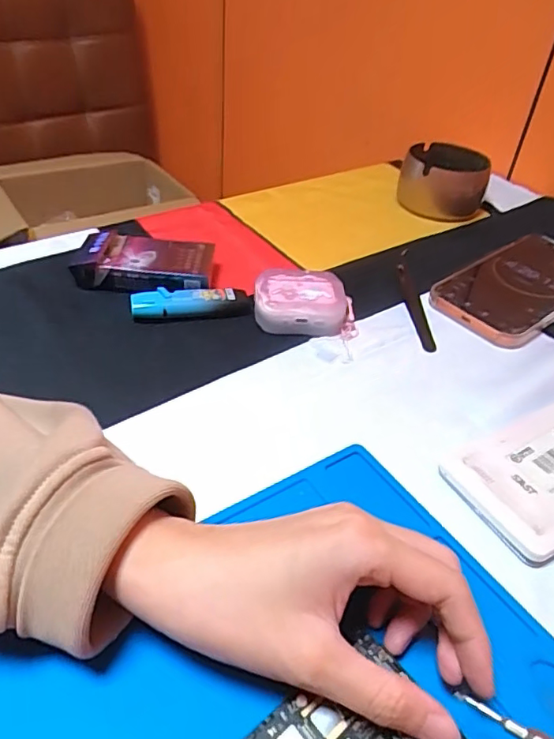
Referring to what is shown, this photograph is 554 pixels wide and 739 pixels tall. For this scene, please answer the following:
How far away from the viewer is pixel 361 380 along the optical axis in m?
0.370

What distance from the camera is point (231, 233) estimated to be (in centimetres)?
49.0

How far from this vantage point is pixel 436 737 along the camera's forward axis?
19.6 centimetres

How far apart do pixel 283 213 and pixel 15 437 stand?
386 millimetres

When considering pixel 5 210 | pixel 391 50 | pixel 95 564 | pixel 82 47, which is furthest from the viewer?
pixel 391 50

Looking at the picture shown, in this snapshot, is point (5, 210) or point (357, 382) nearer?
point (357, 382)

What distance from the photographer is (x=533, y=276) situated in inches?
18.21

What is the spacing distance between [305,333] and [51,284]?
195 mm

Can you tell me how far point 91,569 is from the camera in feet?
0.654

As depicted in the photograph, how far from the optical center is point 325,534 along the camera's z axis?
209 mm

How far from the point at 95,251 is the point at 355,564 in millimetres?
320

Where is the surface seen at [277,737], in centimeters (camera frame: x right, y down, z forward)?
(0.0, 13.3, 20.3)

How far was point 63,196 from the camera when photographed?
1.101 meters

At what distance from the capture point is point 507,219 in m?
0.587

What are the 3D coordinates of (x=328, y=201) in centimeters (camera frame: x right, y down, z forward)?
(5.4, -17.4, 58.0)

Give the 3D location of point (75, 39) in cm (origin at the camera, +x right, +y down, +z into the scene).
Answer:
(-38.7, -63.3, 107.4)

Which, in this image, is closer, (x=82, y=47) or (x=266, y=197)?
(x=266, y=197)

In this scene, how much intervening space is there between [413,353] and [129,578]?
0.841 feet

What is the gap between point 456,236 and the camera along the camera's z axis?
1.815 ft

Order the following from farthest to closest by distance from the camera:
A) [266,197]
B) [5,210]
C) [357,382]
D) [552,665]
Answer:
[5,210] → [266,197] → [357,382] → [552,665]

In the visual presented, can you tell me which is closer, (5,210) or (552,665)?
(552,665)

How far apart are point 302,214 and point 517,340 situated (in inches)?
10.09

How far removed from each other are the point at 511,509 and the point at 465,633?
0.099m
